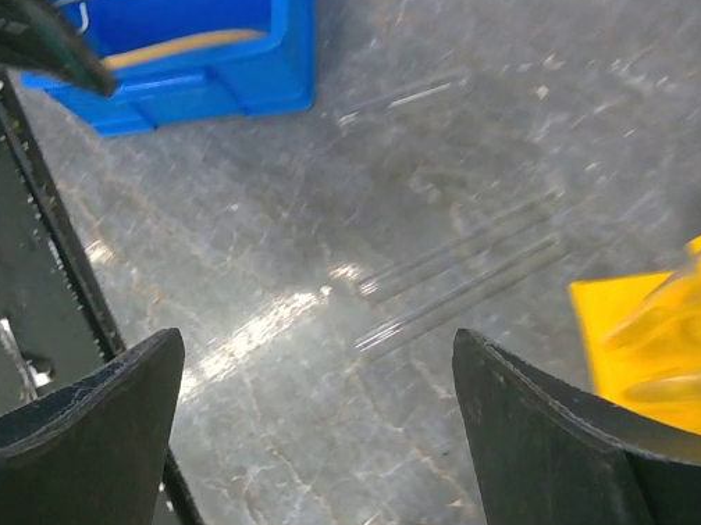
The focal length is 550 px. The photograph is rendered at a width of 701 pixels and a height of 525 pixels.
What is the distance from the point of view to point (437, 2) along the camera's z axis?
41.9 cm

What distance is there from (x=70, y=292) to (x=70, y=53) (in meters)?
0.256

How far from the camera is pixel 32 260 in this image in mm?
432

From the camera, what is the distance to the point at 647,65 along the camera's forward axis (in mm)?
373

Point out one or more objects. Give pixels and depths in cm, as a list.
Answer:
- tan rubber tube (181, 46): 33.5 cm
- yellow rack (689, 340): 31.1 cm

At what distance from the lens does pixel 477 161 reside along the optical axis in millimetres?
379

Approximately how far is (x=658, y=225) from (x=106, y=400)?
1.133 feet

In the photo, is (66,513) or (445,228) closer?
(66,513)

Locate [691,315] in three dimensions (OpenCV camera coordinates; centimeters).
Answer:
(19.3, 3.0, 31.4)

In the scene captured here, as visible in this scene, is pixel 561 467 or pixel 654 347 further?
pixel 654 347

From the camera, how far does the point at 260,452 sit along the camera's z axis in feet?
1.167

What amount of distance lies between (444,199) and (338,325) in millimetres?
113

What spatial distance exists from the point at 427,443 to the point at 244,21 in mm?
350

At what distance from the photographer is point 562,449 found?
0.276 feet

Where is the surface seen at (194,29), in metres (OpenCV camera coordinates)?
(-0.130, -0.193, 0.446)

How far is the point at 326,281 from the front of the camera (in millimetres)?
378

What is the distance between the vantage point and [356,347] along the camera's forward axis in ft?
1.186

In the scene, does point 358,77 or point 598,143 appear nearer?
point 598,143
